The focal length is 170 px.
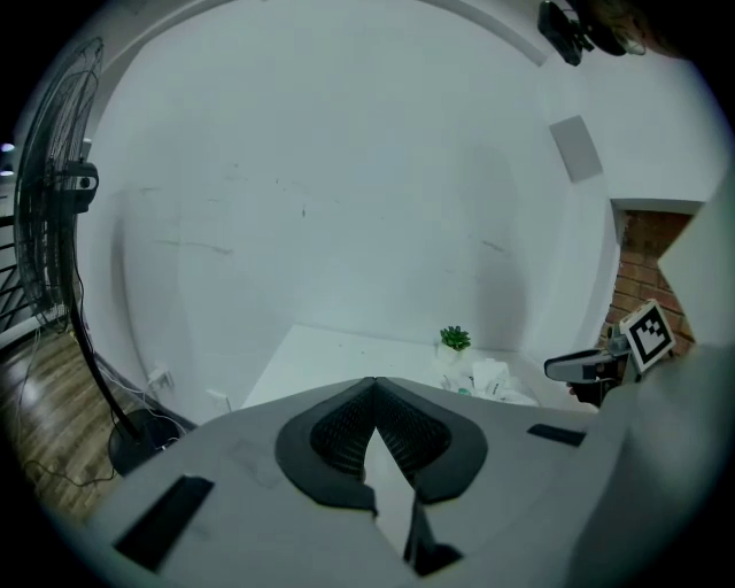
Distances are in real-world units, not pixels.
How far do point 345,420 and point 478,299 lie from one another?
471mm

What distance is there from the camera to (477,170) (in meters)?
0.337

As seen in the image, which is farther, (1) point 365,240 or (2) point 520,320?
(2) point 520,320

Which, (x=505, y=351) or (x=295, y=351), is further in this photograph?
(x=505, y=351)

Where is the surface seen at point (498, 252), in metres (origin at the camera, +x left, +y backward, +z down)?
(-0.348, -0.397, -0.113)

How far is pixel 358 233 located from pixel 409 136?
259 millimetres

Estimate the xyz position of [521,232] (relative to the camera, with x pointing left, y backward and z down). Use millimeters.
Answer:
(-439, -389, -177)

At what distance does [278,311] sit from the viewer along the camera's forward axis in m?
0.376

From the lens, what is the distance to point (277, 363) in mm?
252

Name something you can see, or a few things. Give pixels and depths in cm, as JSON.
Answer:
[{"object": "pack", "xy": [490, 380], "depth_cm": 25.8}]

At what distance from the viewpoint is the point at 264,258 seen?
0.344 m

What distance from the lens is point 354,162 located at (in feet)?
1.028

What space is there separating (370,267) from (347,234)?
0.278 ft

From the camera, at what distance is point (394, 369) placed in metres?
0.312

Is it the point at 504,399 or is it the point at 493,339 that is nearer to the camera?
the point at 504,399

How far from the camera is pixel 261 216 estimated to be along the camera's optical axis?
32.1 centimetres

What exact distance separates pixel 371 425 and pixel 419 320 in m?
0.353

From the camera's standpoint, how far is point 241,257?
1.103 feet
